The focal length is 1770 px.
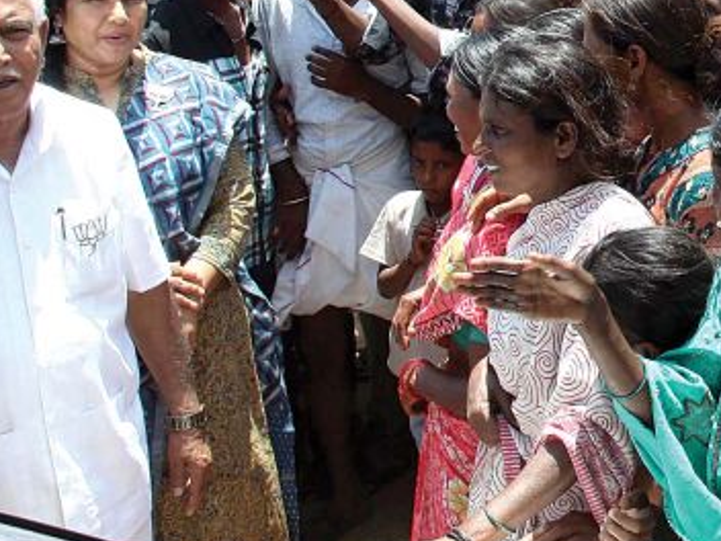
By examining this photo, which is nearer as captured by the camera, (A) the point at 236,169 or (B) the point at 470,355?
(B) the point at 470,355

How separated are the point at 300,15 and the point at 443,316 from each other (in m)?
1.75

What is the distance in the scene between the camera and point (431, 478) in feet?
13.1

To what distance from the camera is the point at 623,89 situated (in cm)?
367

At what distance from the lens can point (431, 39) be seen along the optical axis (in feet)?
16.2

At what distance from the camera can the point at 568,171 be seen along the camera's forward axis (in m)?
3.50

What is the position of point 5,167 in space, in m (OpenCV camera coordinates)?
(-0.71, -0.21, 3.54)

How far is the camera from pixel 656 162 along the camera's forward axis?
145 inches

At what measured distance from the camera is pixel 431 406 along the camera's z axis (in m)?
3.96

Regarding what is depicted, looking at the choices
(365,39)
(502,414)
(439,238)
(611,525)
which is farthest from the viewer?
(365,39)

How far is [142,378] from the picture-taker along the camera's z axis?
415 cm

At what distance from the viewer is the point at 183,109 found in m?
4.30

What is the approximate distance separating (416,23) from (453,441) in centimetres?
150

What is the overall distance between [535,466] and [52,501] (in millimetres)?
1071

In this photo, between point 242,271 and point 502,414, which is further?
point 242,271

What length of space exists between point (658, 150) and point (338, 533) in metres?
2.18

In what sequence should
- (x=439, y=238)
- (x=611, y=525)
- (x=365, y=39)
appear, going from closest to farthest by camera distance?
1. (x=611, y=525)
2. (x=439, y=238)
3. (x=365, y=39)

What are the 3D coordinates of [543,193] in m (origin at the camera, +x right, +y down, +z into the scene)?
(0.37, -0.15, 3.51)

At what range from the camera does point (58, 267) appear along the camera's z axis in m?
3.56

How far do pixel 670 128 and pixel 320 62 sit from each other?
1.60m

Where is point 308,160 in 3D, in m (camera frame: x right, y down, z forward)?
(-0.16, -0.33, 5.28)

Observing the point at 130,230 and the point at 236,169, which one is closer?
the point at 130,230

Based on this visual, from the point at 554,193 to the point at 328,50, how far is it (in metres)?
1.79
